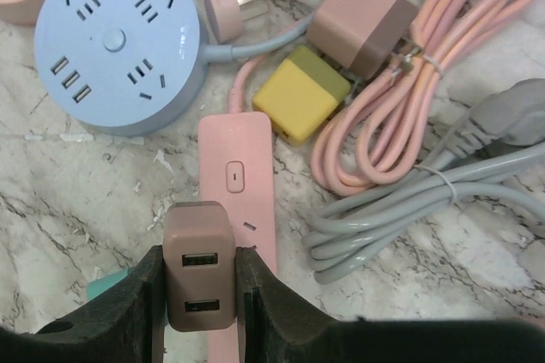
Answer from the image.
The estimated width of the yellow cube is 0.05m.
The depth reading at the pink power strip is 0.22m.
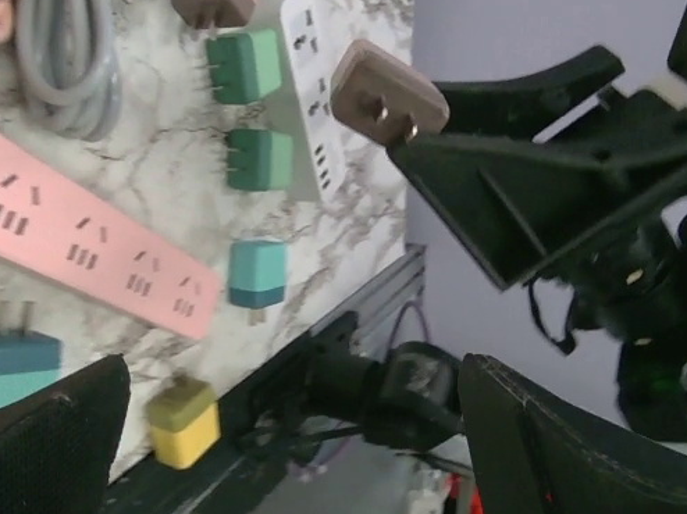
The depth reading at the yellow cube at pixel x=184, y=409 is 0.38m.
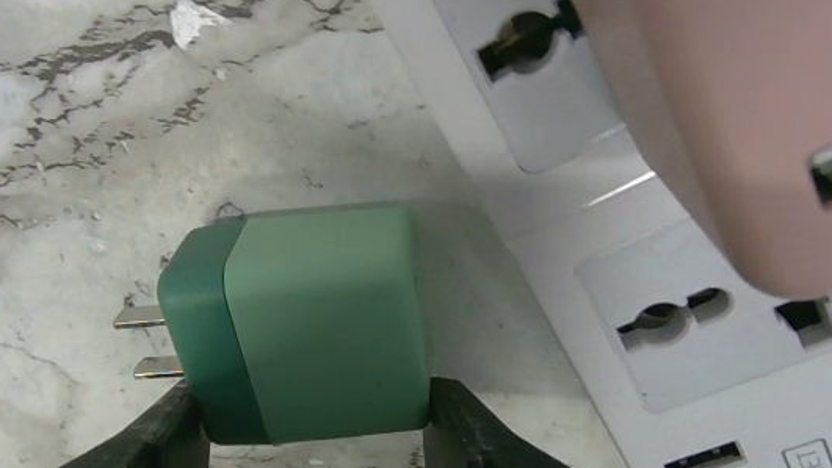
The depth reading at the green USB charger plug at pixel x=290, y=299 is 0.12m.
